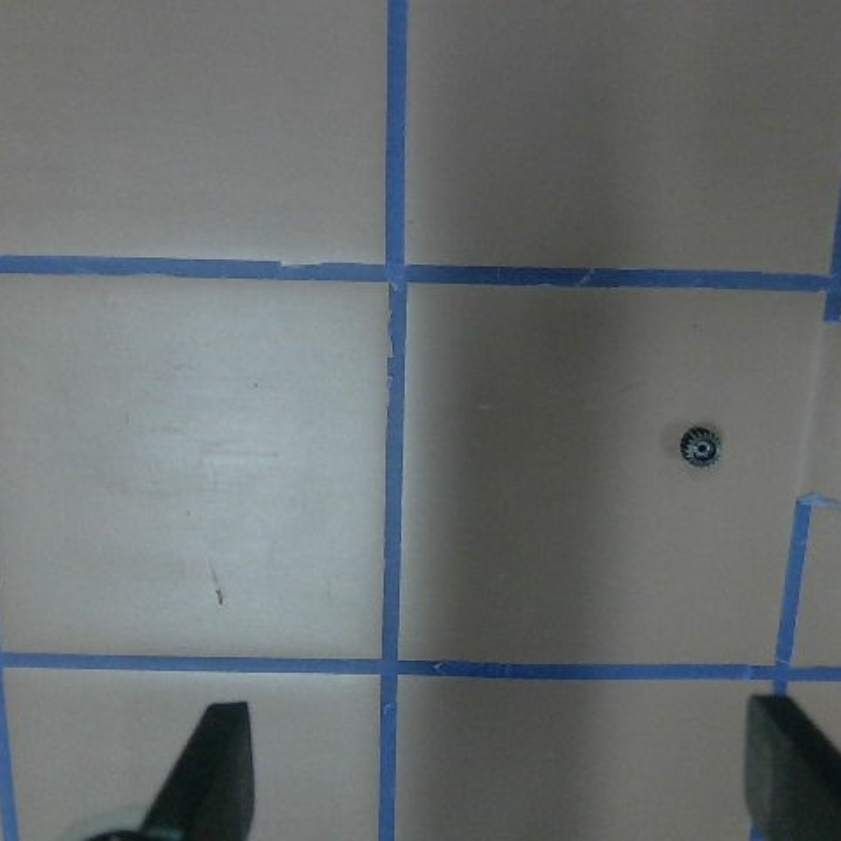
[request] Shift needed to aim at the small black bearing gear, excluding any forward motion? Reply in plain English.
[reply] 13.8 cm to the right and 1.1 cm up to line up with the small black bearing gear.
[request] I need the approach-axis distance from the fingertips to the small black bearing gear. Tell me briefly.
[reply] 30.6 cm along the approach axis.
